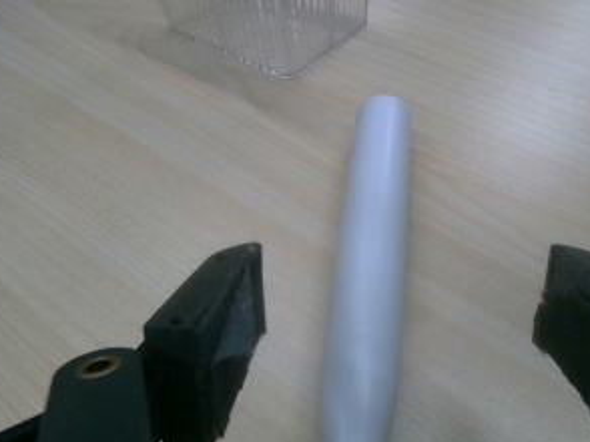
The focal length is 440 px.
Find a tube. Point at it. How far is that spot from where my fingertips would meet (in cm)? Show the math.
Where the fingertips would meet: at (396, 274), depth ≈ 11.2 cm
Tube: at (370, 272), depth ≈ 15.2 cm
Forward = object depth − fingertip depth = 15.2 − 11.2 = 4.0 cm
Right of the fingertips ≈ -0.6 cm
Down from the fingertips ≈ 0.2 cm
Total distance = √(forward² + right² + down²) = √(4.0² + (-0.6)² + 0.2²) = 4.0 cm
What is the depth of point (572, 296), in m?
0.085
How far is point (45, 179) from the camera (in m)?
0.193
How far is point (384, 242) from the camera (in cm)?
16.0
